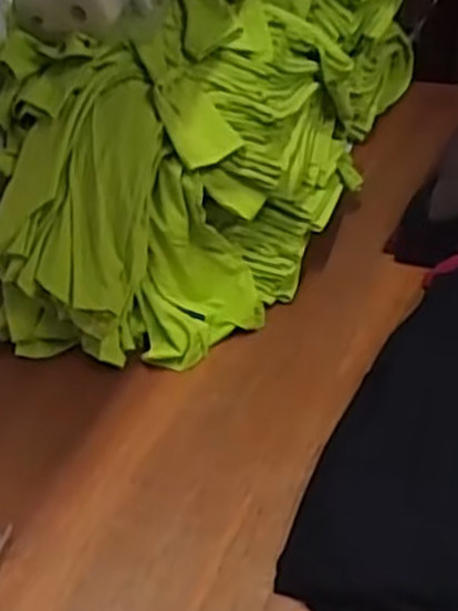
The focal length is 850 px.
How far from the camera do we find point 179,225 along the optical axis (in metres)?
1.07

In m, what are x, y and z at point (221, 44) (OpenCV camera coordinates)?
(-0.009, -0.309, 1.066)

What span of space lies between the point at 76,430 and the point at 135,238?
9.46 inches

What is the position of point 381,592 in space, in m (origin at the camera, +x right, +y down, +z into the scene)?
(0.141, 0.266, 0.763)

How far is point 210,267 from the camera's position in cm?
111.3

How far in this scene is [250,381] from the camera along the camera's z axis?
3.517ft

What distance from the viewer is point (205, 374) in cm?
106.8

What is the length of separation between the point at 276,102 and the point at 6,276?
0.40m

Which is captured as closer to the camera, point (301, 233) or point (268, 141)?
point (268, 141)

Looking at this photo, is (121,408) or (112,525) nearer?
(112,525)

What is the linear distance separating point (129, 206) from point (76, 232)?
0.07 meters

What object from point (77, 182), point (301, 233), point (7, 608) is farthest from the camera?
point (301, 233)

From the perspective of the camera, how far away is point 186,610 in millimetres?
794

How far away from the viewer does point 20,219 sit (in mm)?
1030

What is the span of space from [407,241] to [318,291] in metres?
0.14

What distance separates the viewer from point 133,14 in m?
1.05

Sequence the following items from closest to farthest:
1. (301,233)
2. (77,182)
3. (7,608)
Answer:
(7,608) → (77,182) → (301,233)

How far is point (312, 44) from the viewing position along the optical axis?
1.15 metres

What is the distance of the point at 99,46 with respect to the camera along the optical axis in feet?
3.39

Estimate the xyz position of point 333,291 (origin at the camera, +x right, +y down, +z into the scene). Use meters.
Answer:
(0.144, -0.018, 1.183)

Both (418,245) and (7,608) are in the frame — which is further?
(418,245)

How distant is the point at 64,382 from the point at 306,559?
40.0 centimetres
